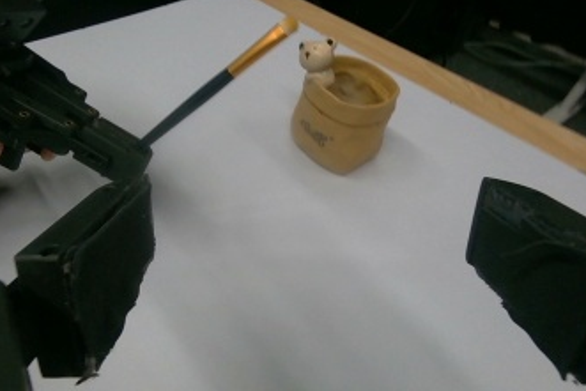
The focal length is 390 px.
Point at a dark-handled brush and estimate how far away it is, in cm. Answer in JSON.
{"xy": [218, 78], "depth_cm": 20.5}
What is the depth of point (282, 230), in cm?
30.1
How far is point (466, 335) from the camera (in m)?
0.252
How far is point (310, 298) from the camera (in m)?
0.264
